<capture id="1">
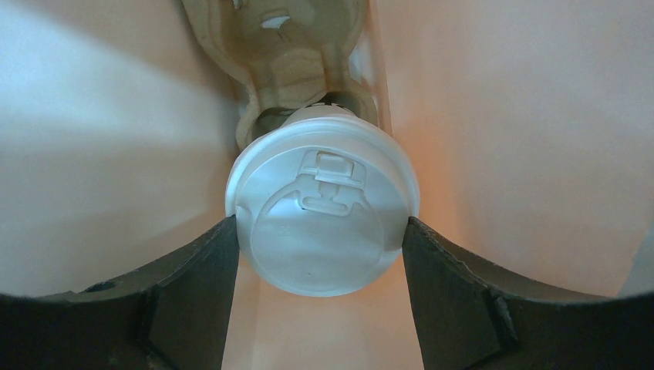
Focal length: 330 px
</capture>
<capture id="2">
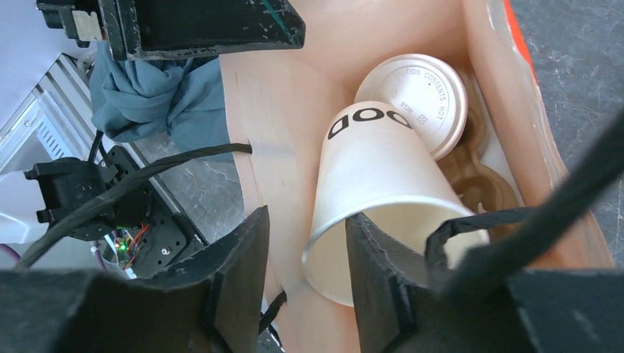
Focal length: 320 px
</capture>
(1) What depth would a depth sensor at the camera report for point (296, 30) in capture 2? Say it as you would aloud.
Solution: Fifteen centimetres
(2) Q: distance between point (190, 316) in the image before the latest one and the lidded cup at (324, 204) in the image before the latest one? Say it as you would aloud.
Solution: Six centimetres
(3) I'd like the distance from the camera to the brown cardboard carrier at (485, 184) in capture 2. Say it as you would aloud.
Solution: Thirty-two centimetres
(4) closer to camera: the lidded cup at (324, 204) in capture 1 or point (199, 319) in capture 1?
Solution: Point (199, 319) in capture 1
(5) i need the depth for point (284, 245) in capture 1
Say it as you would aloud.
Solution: Fourteen centimetres
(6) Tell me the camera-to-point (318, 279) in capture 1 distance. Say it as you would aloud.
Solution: Fifteen centimetres
